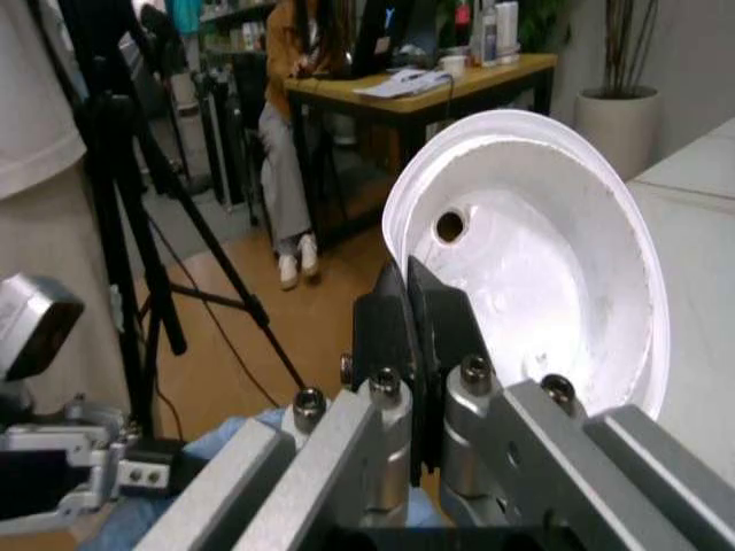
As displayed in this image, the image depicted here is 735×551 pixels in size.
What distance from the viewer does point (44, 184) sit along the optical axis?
47.6 cm

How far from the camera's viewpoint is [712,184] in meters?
0.432

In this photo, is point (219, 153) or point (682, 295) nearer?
point (682, 295)

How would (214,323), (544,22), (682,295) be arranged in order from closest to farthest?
(682,295) → (214,323) → (544,22)

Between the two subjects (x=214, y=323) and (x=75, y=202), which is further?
(x=214, y=323)

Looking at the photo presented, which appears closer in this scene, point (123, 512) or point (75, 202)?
point (123, 512)

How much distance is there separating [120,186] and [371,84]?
3.307ft

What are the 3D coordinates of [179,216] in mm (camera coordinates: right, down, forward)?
(-1379, -322, 2741)

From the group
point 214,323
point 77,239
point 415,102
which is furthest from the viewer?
point 214,323

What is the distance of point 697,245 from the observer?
1.135ft

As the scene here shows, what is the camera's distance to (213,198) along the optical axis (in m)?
2.952

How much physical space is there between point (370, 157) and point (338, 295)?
1551mm

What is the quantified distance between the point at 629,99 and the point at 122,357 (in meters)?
2.400

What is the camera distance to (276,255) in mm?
2105

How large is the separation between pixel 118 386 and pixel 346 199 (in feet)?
6.972

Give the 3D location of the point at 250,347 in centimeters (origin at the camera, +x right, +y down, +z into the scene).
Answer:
(-50.0, 23.8, 161.5)

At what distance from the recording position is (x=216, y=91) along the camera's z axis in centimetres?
241.6

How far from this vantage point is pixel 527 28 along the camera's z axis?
2.181 metres

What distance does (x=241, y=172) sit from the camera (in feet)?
7.606

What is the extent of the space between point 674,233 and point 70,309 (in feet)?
1.664

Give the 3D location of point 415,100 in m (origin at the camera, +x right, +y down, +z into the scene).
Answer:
(0.152, -0.399, 1.137)

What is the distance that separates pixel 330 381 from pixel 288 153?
3.054 ft

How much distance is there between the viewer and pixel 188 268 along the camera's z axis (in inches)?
86.29
